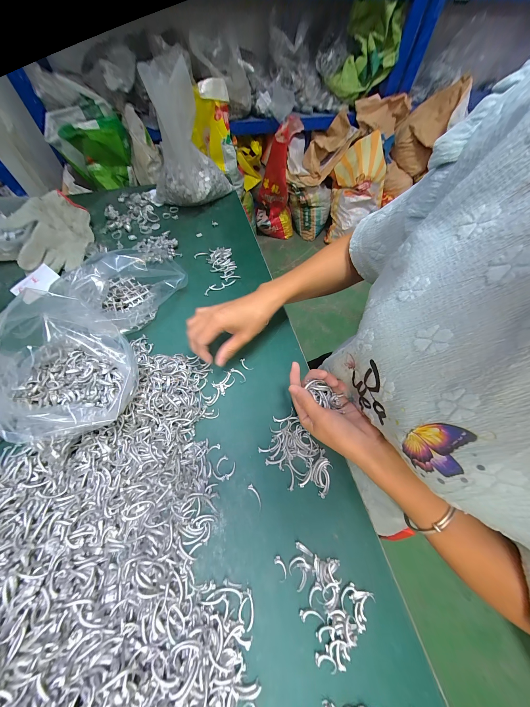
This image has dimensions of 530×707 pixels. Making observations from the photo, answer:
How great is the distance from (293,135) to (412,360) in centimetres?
178.3

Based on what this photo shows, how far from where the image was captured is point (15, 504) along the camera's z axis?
0.827ft

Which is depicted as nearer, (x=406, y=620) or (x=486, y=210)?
(x=486, y=210)

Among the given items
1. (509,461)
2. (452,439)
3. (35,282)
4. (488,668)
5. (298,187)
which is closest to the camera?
(509,461)

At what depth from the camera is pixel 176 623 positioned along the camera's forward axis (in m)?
0.22

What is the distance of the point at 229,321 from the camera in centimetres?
28.6

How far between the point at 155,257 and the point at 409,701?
676 millimetres

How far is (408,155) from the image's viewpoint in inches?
52.57

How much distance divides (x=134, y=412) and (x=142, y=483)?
0.290 ft

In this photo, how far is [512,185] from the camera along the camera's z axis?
0.15 meters

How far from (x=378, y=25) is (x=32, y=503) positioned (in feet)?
7.22

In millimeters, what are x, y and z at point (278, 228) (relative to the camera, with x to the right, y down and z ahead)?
(100, -910, 1661)

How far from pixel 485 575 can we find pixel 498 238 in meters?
0.30

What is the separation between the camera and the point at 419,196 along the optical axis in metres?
0.22

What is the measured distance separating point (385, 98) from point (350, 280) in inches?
69.53

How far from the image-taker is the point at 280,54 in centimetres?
119.0

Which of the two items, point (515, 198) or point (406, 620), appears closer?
point (515, 198)

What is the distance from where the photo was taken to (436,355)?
17.3 centimetres

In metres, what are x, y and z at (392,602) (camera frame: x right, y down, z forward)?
(0.131, 0.257, 0.236)

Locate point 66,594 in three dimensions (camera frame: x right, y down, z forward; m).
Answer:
(-0.191, 0.231, 0.220)

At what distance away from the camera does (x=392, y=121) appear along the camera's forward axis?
4.608 feet

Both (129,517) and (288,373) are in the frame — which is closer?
(129,517)

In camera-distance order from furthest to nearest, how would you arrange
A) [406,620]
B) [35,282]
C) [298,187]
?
1. [298,187]
2. [35,282]
3. [406,620]
